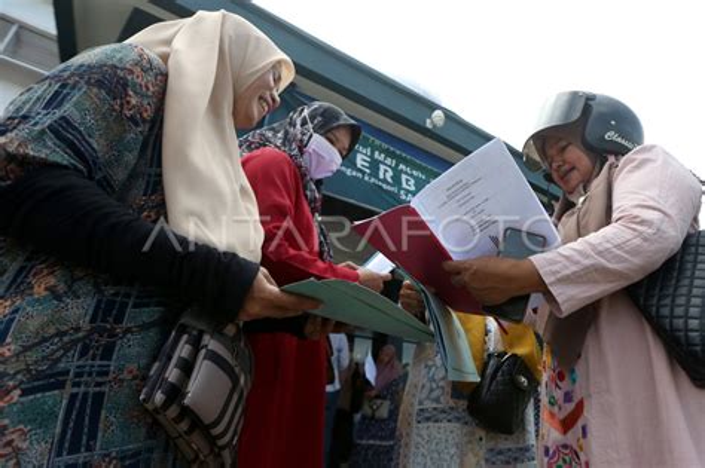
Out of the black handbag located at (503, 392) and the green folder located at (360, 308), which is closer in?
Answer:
the green folder
